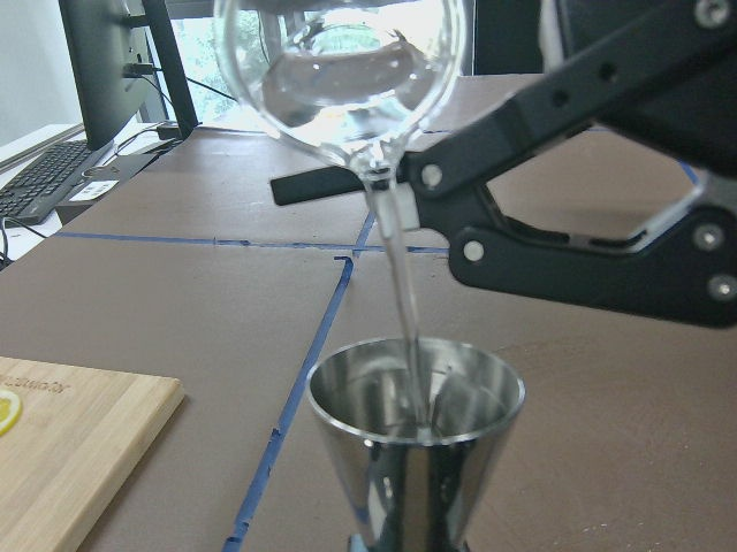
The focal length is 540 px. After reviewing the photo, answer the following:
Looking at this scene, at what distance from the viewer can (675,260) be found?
111 mm

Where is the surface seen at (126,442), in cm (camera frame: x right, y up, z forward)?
(-16.5, -11.1, 36.2)

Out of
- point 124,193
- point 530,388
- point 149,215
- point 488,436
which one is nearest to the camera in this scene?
point 488,436

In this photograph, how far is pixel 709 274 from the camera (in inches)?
4.31

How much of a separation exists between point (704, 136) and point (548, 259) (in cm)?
3.8

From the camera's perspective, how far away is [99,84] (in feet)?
2.803

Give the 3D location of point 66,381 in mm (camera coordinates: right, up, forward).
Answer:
(-236, -80, 416)

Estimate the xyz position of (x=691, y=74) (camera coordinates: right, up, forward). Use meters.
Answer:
(0.060, 0.038, 0.099)

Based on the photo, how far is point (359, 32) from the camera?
118mm

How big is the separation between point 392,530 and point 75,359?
40.4 cm

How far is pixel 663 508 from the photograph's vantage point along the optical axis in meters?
0.314

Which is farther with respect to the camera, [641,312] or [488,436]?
[488,436]

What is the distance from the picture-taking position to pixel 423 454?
0.141 m

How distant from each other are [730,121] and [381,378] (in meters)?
0.130

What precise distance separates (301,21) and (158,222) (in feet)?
2.065

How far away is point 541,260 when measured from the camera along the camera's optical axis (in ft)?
0.399

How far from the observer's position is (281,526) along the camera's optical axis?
1.057ft

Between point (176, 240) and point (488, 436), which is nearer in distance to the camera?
point (488, 436)

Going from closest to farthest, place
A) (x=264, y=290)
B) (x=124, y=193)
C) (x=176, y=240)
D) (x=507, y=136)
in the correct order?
(x=507, y=136) < (x=264, y=290) < (x=176, y=240) < (x=124, y=193)

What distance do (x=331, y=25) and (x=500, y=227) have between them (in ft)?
0.191

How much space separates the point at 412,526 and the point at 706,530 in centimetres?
24.0

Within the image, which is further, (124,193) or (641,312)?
(124,193)

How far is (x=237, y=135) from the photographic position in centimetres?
98.1
